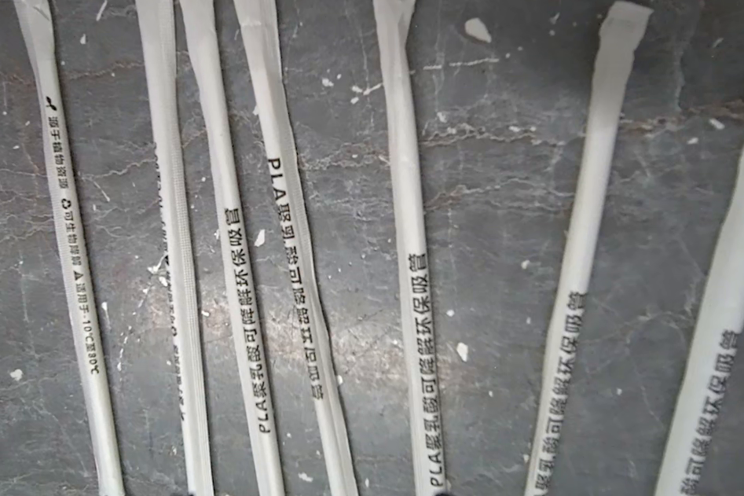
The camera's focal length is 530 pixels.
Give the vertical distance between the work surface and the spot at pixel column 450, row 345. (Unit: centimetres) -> 0.0
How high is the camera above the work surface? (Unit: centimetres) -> 18.3
